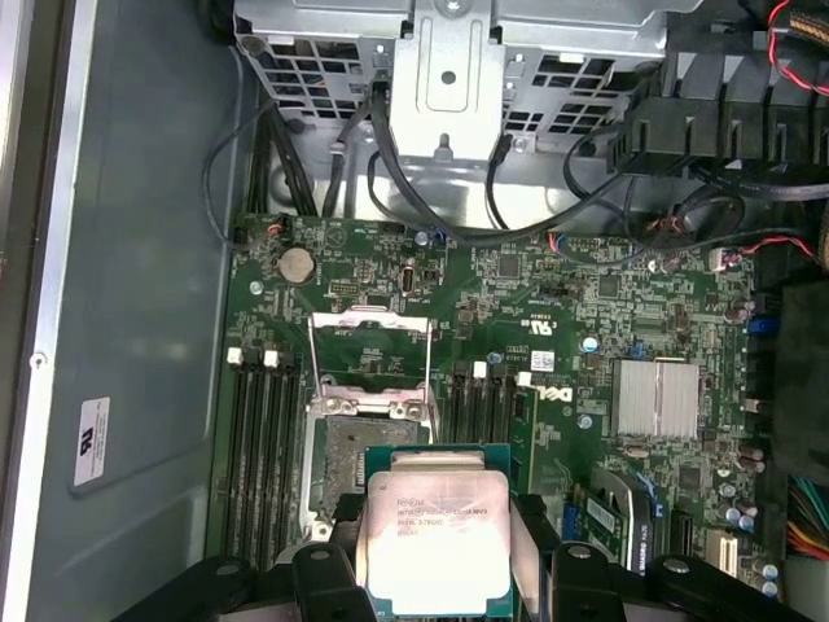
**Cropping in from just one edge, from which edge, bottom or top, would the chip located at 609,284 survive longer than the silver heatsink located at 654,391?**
Bottom.

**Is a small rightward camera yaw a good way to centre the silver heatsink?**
Yes.

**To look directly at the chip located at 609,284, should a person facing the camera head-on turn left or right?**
Left.

